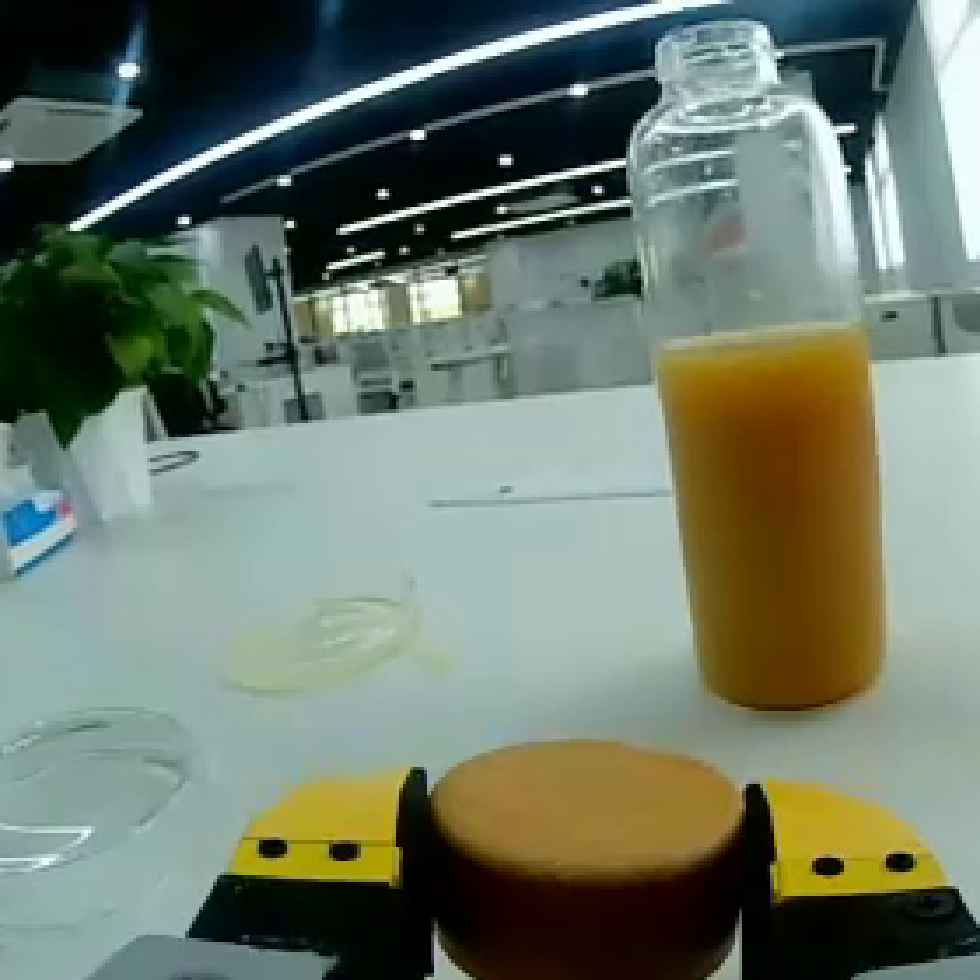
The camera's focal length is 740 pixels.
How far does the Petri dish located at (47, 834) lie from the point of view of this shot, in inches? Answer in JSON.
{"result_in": 6.4}
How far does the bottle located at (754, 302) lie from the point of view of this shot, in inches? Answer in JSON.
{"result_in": 7.9}
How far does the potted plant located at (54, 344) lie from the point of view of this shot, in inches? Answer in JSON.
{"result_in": 22.2}
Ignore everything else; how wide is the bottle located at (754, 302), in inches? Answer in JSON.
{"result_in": 2.4}
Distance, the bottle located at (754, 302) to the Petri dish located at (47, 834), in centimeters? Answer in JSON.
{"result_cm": 28.2}
